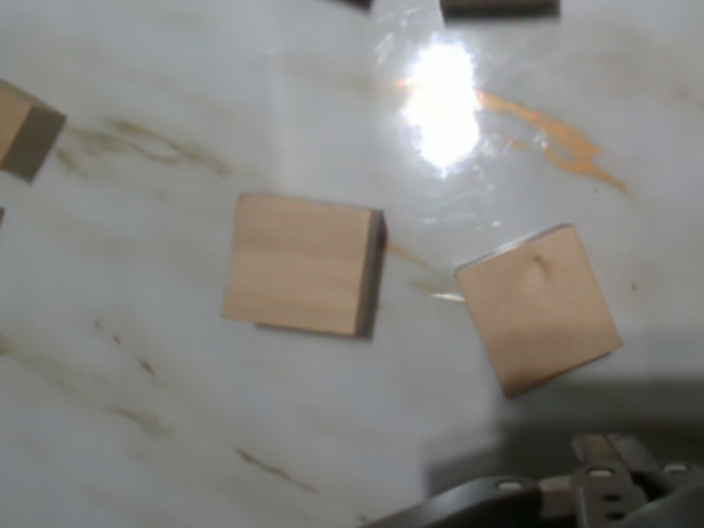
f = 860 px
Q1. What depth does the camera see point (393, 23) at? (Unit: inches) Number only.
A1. 14.5

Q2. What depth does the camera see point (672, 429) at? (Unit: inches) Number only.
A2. 14.1

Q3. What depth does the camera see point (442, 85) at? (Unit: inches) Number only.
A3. 14.4

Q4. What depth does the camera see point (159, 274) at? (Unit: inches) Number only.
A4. 15.2

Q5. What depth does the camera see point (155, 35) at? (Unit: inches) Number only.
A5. 15.0

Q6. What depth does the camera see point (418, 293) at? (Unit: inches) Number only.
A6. 14.6

